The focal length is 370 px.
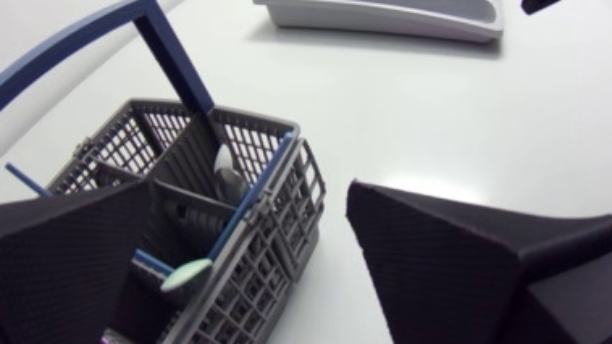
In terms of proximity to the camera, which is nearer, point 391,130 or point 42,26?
point 391,130

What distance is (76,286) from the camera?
2.48 inches

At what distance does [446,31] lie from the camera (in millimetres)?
417

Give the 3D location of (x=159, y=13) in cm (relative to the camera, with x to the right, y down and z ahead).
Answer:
(-7.8, -8.3, 17.0)

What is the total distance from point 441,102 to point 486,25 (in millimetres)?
127

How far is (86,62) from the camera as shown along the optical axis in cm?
56.0

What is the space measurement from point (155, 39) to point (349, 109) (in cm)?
24.4

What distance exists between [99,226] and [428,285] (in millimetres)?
72

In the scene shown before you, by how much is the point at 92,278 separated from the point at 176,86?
16.6 centimetres

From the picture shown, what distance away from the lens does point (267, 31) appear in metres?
0.53

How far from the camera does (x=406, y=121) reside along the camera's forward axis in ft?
1.18

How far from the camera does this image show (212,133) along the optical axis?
241mm

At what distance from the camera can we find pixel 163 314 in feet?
0.71

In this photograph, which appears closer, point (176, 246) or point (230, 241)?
point (230, 241)

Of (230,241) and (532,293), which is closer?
(532,293)

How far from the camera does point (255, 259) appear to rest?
18.1 centimetres

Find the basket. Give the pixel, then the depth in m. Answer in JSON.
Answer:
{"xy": [217, 207], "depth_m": 0.195}

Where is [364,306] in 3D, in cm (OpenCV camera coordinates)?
(4.4, 9.7, 25.0)
